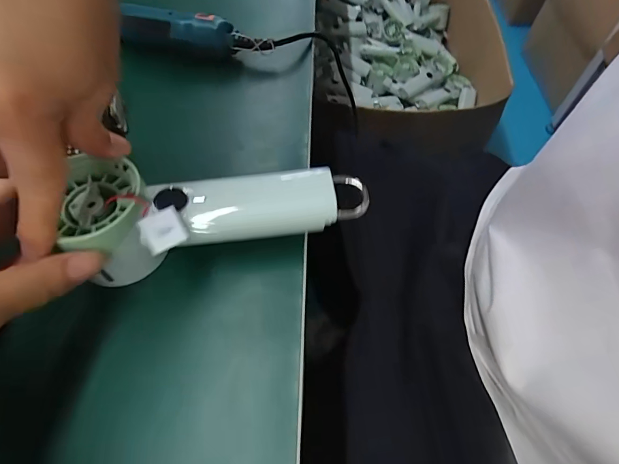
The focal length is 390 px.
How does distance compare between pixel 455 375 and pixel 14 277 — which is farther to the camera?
pixel 455 375

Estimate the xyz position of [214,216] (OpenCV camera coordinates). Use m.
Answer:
(-0.056, -0.009, 0.229)

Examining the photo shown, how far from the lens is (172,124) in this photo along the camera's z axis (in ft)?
1.36

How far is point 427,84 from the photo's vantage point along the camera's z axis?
3.532ft

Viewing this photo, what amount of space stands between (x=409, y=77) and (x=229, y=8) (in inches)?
29.42

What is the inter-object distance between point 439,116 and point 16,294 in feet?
2.61

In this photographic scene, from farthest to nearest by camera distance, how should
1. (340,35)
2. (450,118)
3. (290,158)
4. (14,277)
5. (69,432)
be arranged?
(340,35) > (450,118) > (290,158) > (69,432) > (14,277)

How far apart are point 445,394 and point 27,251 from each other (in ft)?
1.08

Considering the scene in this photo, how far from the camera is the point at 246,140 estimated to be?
0.45 metres

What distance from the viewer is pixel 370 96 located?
103.6cm

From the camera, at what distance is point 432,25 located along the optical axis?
3.967ft

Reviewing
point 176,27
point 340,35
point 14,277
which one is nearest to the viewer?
point 14,277

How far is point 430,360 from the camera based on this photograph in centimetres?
35.4

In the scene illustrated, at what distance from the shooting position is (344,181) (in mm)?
256

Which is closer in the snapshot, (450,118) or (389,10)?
(450,118)

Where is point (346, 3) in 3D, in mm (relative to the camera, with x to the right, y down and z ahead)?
(113, -703, 1182)

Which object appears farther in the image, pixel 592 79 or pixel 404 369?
pixel 592 79

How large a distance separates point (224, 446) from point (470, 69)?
1.46 metres

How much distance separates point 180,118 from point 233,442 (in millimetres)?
323

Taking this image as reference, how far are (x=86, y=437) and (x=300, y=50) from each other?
1.158ft

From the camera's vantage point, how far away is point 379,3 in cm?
123.5

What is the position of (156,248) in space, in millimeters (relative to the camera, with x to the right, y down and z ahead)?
(-82, 9, 207)

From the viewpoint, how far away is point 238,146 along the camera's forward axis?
0.45 m
